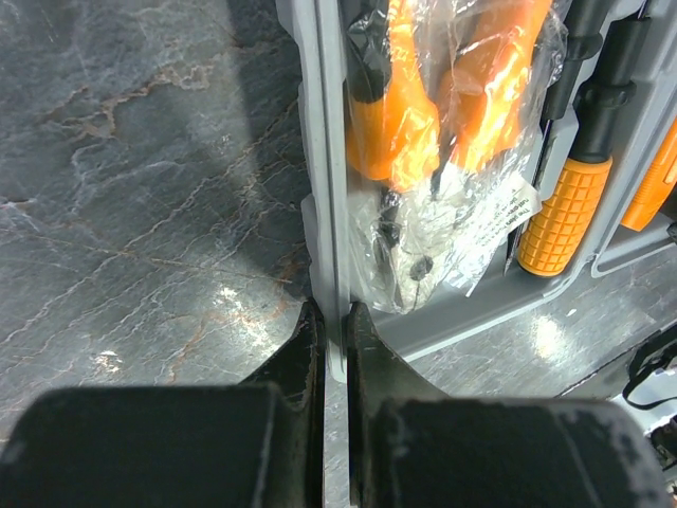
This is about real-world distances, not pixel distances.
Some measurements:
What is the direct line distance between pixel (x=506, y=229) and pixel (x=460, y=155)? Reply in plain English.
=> Just about 1.5 inches.
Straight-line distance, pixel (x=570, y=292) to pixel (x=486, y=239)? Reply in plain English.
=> About 6.0 inches apart.
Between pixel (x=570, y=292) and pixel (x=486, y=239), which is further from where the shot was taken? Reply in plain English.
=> Pixel (x=570, y=292) is further.
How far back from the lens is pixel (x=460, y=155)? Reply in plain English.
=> Depth: 4.3 inches.
